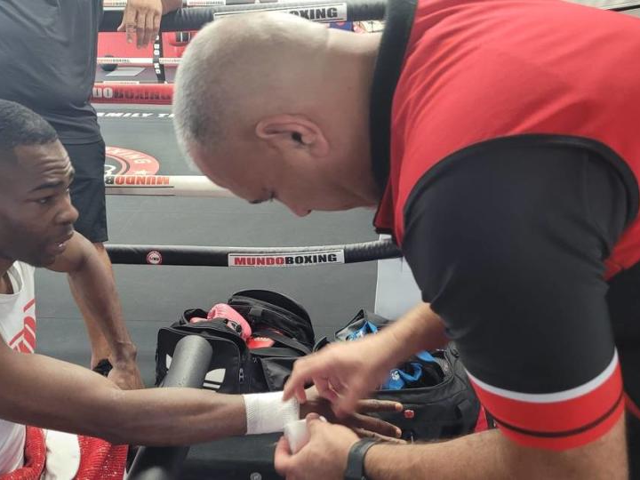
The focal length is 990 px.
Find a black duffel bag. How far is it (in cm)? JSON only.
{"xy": [425, 388], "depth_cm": 182.8}
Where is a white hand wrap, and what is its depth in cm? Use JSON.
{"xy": [268, 412], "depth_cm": 133.8}
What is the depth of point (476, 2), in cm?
104.8
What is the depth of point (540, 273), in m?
0.92
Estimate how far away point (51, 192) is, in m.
1.49
